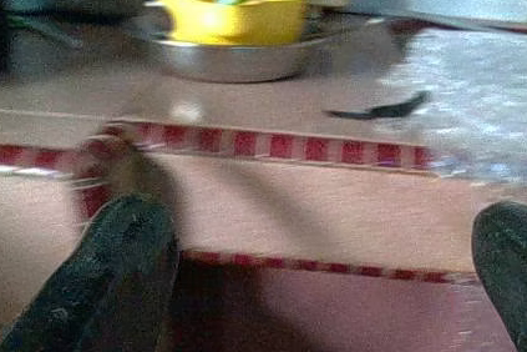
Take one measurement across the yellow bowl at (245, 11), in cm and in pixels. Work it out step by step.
Actual size ≈ 10.0 cm
Edge pixels: (168, 11), (304, 11)
Size in the image = 304 - 168 = 136 px
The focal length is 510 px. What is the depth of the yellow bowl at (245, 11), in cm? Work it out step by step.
Distance = focal length * actual size / size in the image = 510 * 10.0 / 136 = 37.5 cm
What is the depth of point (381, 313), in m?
0.35
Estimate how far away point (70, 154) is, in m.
0.25
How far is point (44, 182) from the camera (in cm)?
24.8
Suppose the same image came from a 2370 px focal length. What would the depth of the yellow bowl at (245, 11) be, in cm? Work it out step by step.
Distance = focal length * actual size / size in the image = 2370 * 10.0 / 136 = 174.3 cm
